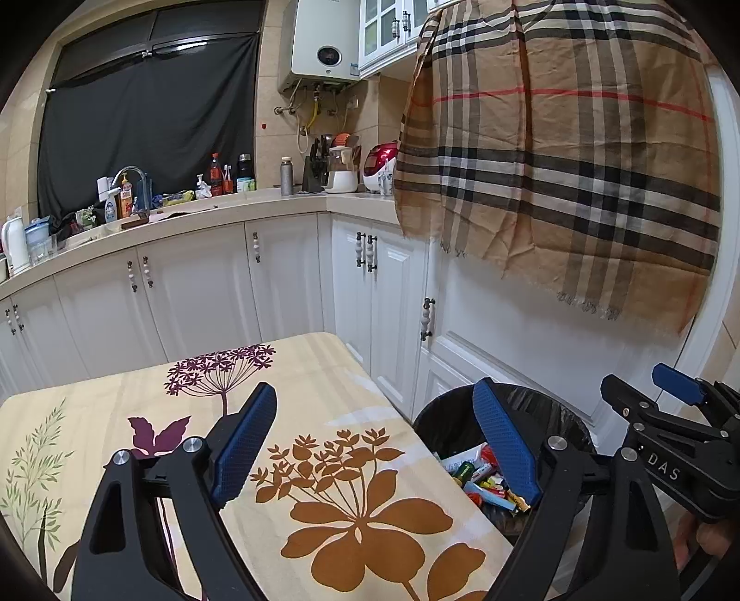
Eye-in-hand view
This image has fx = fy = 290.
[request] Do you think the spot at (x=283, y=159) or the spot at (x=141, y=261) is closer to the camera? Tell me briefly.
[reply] The spot at (x=141, y=261) sits closer.
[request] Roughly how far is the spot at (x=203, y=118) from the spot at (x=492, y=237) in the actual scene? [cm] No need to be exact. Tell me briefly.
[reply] Estimated: 162cm.
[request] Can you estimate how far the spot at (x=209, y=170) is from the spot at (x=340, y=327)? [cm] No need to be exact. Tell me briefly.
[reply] The distance is about 114cm.
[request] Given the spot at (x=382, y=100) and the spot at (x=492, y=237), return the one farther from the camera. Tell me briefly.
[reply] The spot at (x=382, y=100) lies farther out.
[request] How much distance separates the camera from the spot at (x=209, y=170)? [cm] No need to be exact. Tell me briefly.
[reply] It's about 124cm away.
